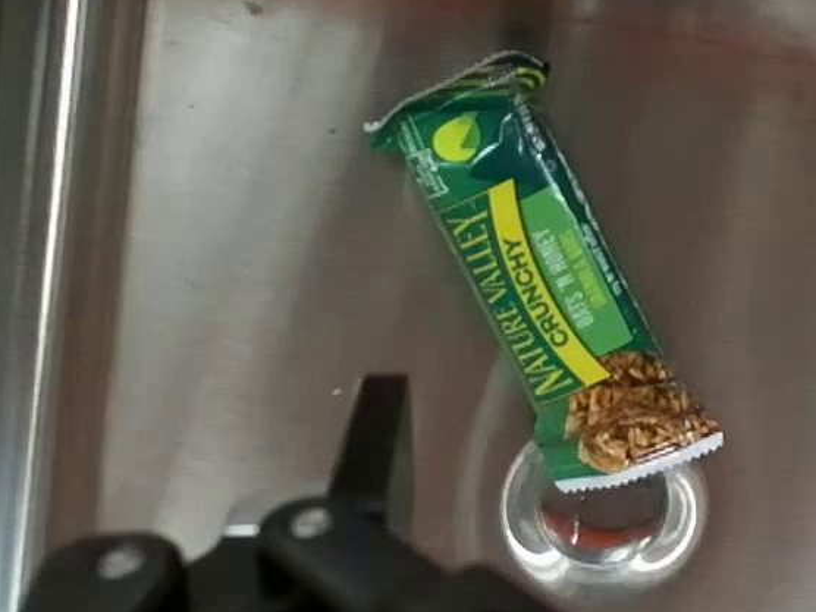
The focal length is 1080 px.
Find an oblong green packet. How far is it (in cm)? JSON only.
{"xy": [621, 420], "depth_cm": 32.1}
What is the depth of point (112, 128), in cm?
31.2
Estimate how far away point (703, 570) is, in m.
0.352
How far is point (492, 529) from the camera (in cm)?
34.8
